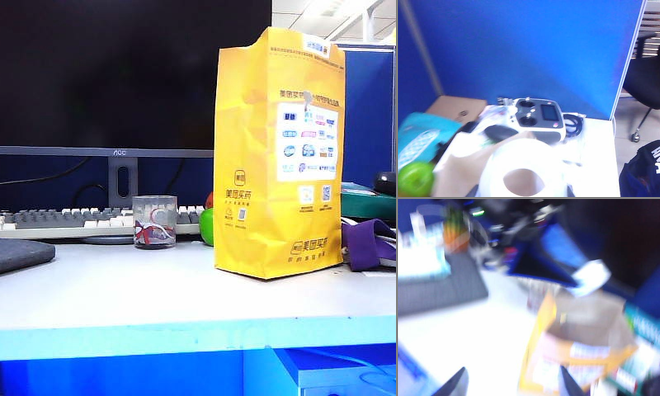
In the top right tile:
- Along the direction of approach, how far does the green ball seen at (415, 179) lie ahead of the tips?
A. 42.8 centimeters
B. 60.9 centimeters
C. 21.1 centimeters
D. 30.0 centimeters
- C
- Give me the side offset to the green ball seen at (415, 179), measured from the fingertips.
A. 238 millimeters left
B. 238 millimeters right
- A
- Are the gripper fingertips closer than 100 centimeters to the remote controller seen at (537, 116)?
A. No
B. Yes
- B
